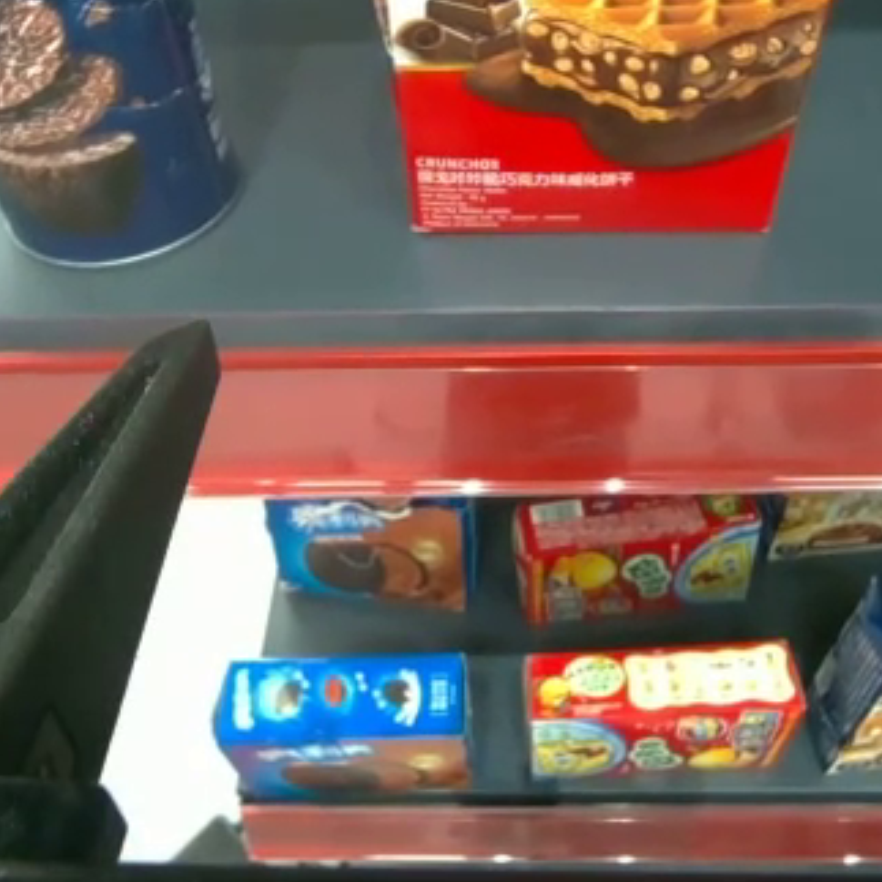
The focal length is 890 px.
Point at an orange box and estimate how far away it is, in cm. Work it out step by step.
Location: (653, 705)
Endpoints: (531, 718), (803, 701)
Apparent size = √((803 - 531)² + (718 - 701)²) = 273 px
Actual size ≈ 15.2 cm
Distance from the camera = focal length · actual size / apparent size = 890 · 15.2 / 273 = 49.6 cm
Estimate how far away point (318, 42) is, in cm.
29.4
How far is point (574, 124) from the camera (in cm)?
21.0
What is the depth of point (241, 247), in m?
0.232
